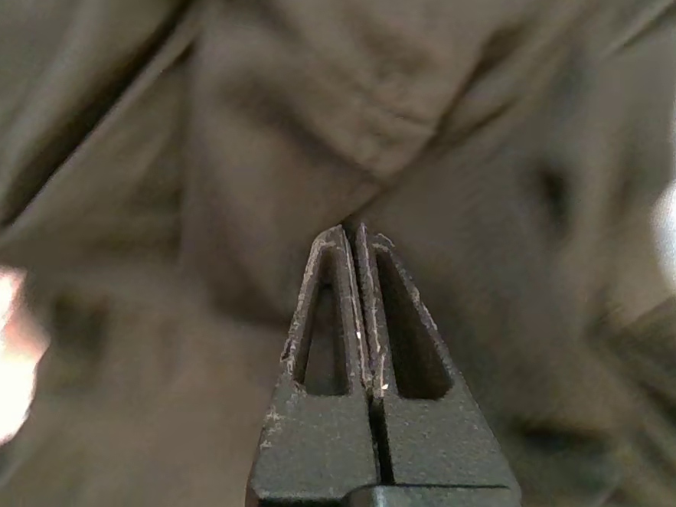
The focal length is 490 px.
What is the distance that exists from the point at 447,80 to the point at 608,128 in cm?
4.6

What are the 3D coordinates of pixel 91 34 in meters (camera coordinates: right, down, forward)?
(-0.060, -0.053, 0.115)

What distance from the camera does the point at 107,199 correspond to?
12.6 cm

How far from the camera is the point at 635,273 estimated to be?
0.486 feet

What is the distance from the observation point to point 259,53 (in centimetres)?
12.0

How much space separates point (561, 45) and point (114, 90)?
0.386 feet

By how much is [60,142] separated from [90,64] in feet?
0.071

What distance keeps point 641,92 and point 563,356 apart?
0.076 m

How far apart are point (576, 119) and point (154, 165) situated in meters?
0.113

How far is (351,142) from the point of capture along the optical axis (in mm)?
129

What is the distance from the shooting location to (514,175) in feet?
0.448

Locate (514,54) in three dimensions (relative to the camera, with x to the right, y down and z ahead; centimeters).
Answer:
(4.6, -5.2, 13.1)

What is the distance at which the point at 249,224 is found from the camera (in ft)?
0.429

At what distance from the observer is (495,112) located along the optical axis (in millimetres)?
135

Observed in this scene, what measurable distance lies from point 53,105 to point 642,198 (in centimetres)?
16.2

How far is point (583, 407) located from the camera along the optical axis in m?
0.144

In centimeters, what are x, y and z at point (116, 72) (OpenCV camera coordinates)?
(-5.6, -4.6, 12.0)

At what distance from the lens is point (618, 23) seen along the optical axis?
0.133 meters
